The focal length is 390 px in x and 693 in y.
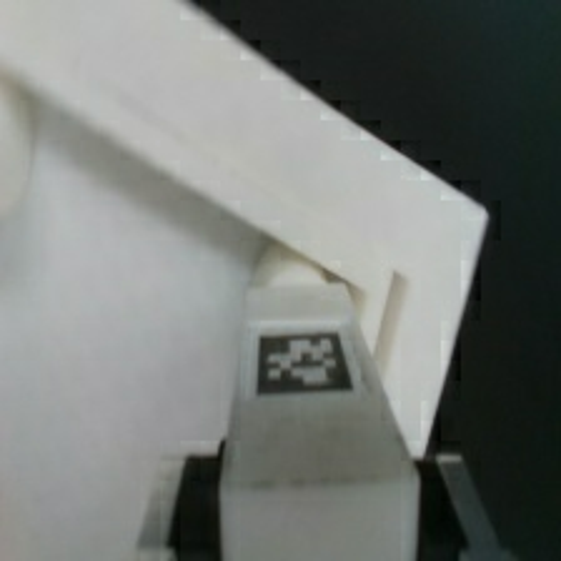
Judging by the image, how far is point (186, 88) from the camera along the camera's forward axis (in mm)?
117

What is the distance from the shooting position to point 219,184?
122 millimetres

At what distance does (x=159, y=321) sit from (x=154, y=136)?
49mm

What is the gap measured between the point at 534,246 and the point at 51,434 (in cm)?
19.8

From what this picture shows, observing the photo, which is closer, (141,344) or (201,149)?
(201,149)

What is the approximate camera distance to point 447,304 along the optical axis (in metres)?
0.131

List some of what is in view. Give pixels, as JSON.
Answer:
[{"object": "leg", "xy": [306, 376]}]

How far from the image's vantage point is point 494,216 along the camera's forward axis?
6.17 inches

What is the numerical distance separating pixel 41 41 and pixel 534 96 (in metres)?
0.169

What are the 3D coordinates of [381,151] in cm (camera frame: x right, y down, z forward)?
(3.0, -2.2, 12.3)

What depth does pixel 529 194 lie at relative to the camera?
156 millimetres

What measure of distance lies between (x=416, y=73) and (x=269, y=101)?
0.202 feet

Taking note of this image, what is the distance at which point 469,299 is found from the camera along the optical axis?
0.531ft

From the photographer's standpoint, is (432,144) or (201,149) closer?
(201,149)

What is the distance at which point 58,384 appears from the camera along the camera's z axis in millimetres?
155

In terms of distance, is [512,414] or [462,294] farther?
[512,414]

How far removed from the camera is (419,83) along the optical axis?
14.7cm

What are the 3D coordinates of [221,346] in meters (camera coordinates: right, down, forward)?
(-0.025, 0.016, 0.156)
